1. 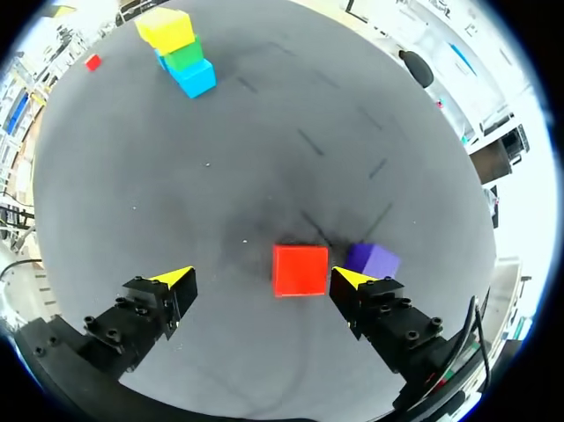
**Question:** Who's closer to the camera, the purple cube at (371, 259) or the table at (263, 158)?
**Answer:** the purple cube

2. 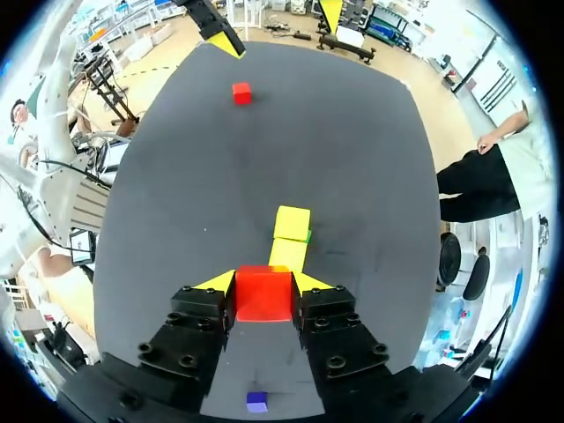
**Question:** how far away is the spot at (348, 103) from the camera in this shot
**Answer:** about 0.331 m

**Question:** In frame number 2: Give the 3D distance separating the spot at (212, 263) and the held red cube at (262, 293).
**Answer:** about 0.172 m

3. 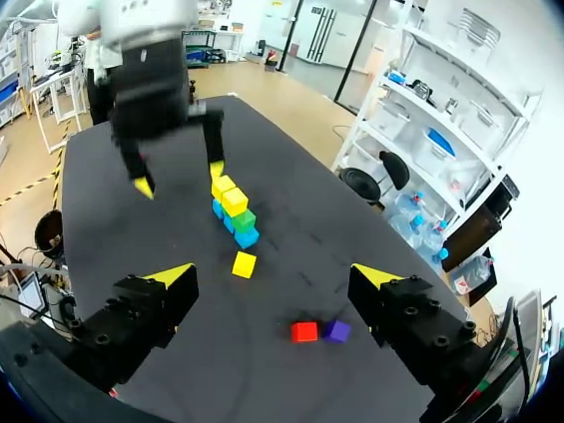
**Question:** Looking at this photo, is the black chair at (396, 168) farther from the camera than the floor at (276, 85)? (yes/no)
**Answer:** no

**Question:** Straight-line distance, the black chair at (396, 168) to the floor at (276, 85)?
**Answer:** about 2.683 m

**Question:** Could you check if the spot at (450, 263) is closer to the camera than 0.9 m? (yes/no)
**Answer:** no

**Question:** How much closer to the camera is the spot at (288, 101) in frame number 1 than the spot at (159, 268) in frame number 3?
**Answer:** 0.140 m

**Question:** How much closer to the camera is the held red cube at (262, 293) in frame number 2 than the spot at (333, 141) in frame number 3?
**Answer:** 2.168 m

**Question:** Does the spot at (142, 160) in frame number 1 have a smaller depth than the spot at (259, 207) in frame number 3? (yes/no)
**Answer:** yes

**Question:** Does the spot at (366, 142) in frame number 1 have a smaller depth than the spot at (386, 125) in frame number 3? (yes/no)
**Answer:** yes

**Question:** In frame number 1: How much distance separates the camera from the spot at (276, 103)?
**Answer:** about 0.157 m

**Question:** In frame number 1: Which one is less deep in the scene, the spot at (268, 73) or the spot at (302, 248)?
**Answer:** the spot at (302, 248)

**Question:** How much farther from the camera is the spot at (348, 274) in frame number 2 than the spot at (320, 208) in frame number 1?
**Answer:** 0.108 m

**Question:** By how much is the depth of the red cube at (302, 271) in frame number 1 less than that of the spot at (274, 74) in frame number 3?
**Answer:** 3.292 m

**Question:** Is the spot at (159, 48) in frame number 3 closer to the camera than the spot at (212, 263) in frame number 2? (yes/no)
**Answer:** yes

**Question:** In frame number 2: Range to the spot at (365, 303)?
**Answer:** about 0.237 m

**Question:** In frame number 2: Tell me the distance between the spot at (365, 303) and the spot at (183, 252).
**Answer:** about 0.290 m

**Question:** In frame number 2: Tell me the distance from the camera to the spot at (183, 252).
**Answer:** about 0.246 m

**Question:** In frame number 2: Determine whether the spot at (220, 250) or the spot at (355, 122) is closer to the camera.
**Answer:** the spot at (220, 250)

